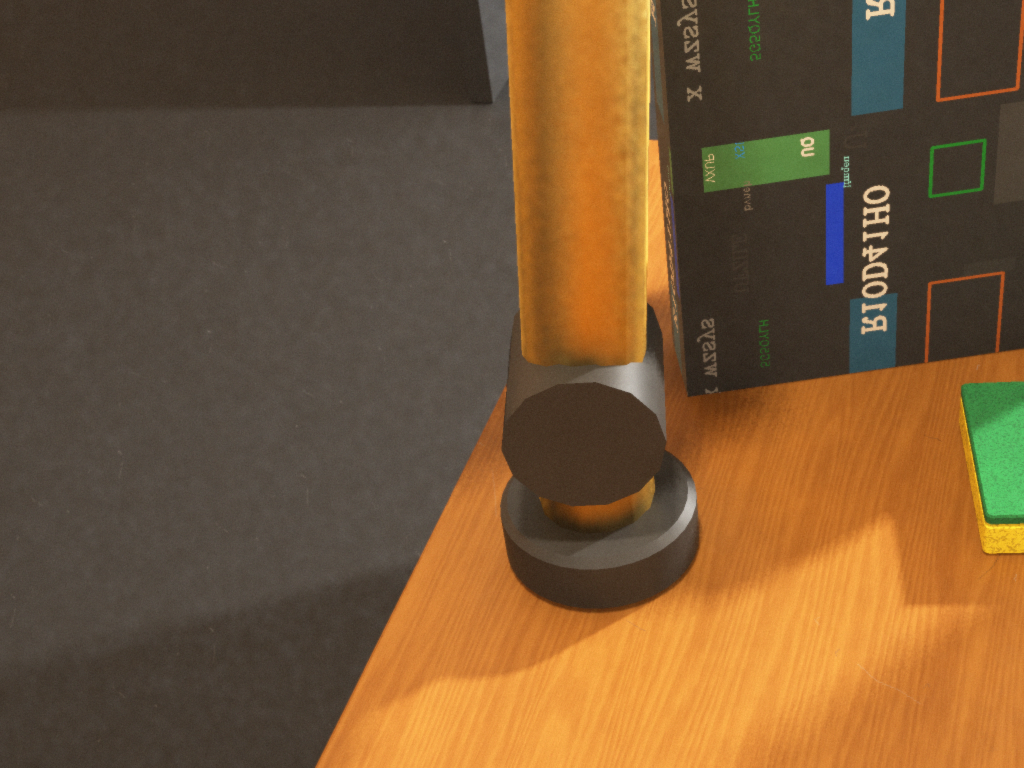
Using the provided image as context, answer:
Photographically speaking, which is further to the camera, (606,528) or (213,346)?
(213,346)

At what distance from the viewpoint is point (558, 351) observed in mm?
745

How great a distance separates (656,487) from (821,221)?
0.17 m

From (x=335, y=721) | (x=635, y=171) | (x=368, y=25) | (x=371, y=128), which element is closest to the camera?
(x=635, y=171)

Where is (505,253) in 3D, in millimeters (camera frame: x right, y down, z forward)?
(-9, -177, 2251)

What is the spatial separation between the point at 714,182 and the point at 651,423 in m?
0.17

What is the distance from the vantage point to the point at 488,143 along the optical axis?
2.49 m

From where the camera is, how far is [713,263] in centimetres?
88.4

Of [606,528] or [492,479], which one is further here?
[492,479]

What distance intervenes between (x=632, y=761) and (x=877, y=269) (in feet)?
1.02

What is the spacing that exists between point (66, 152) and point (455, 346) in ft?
2.90

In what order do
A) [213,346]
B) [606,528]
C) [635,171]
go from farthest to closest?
[213,346], [606,528], [635,171]

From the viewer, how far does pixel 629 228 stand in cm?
71.0

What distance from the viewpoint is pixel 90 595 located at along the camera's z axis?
1819 mm

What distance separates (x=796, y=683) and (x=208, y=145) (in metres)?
1.99

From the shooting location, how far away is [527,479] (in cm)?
77.4

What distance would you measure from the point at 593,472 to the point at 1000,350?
29.7 cm

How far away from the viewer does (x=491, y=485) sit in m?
0.90

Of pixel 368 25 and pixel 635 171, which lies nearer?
pixel 635 171

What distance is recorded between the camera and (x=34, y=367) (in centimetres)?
217.3

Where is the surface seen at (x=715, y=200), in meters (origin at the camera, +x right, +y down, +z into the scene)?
(0.106, -0.095, 0.860)

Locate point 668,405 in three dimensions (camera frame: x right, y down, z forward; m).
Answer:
(0.088, 0.012, 0.935)

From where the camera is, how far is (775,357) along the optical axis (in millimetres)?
926
